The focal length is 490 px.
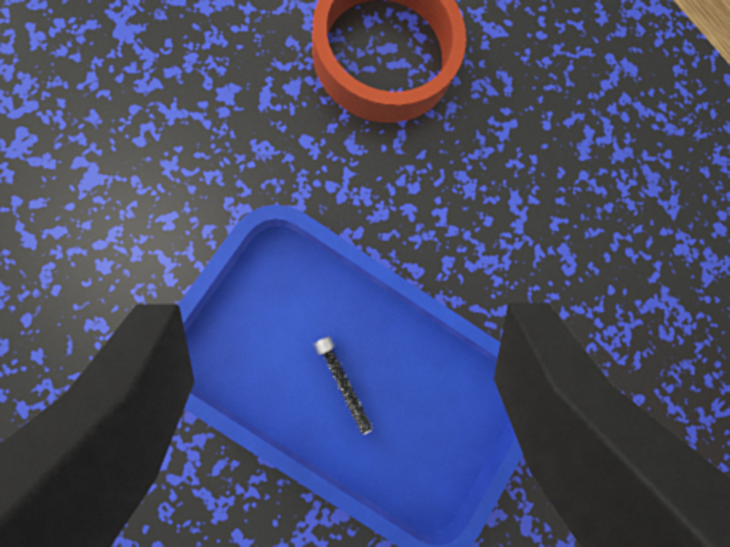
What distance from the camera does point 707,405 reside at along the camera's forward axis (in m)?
0.31

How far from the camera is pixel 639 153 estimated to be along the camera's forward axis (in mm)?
325

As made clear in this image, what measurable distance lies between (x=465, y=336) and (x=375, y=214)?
0.09m

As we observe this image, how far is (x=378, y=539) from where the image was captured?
27.3 centimetres

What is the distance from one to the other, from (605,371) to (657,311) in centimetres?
5.3

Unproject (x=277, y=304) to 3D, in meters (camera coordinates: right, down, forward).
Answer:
(-0.050, 0.018, 0.281)

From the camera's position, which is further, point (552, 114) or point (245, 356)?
point (552, 114)

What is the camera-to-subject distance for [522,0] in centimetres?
33.0

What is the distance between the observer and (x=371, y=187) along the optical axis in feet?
0.98

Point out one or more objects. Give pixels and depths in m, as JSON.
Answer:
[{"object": "bolt", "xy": [342, 382], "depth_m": 0.270}, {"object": "tray", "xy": [388, 362], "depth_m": 0.284}]

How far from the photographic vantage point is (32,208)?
27.5cm

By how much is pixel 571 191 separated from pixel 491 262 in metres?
0.07

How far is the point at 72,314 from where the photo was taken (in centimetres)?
27.0

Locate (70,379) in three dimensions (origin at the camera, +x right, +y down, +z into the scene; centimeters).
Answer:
(-15.9, 5.8, 26.6)

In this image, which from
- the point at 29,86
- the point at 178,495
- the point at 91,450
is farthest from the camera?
the point at 29,86

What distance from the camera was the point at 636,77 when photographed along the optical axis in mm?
333

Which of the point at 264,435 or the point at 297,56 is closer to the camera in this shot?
the point at 264,435

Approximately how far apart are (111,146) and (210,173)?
0.190 ft
